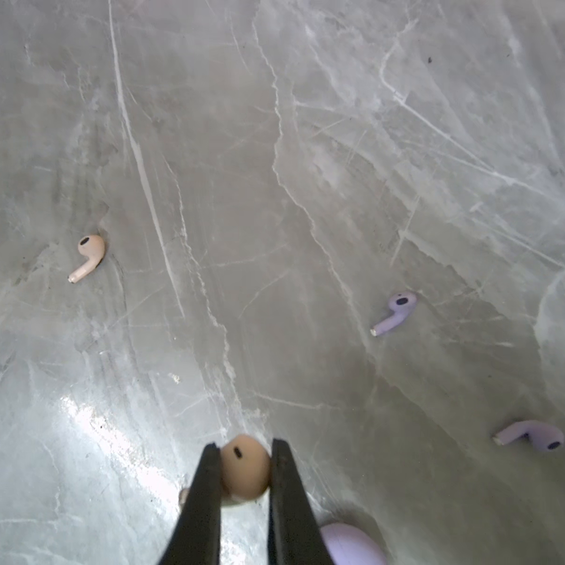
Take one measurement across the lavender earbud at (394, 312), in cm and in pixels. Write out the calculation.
Physical size: about 3.3 cm
Edge pixels: (375, 335), (412, 292)
Size in the image = sqrt((412 - 375)^2 + (335 - 292)^2) = 57 px
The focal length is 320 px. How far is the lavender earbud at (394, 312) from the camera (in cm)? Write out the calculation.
Distance = focal length * physical size / size in the image = 320 * 3.3 / 57 = 18.5 cm
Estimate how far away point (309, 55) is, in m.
0.238
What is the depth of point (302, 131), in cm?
22.7
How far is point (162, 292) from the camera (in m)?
0.207
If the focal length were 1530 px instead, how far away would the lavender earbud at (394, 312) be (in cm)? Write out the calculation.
Distance = focal length * physical size / size in the image = 1530 * 3.3 / 57 = 88.6 cm
